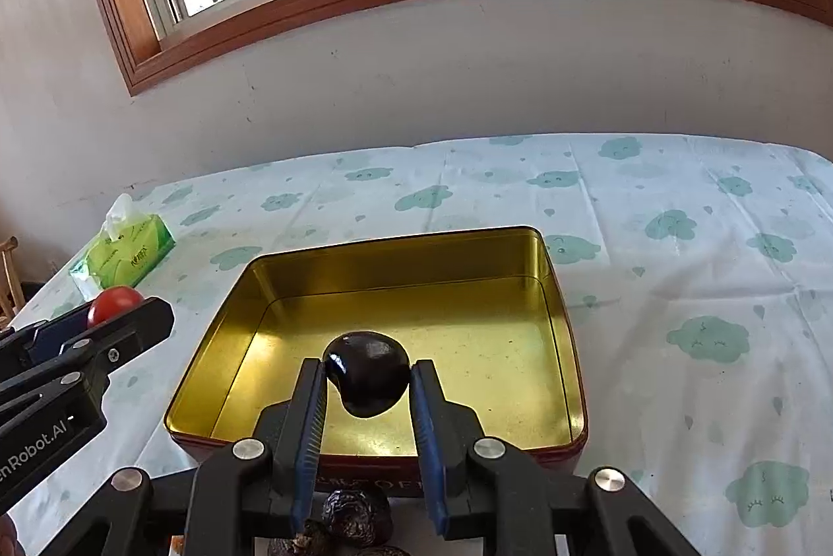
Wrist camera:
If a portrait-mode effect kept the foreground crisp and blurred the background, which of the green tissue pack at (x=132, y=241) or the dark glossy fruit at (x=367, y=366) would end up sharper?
the dark glossy fruit

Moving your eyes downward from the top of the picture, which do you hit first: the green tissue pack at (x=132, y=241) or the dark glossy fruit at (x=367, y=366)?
the green tissue pack

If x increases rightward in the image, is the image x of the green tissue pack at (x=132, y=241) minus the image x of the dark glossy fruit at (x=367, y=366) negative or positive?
negative

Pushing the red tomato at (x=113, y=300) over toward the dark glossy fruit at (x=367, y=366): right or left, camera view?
right

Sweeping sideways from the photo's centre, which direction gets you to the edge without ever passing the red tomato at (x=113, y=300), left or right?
right

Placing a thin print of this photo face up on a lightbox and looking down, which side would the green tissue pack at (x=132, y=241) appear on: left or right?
left

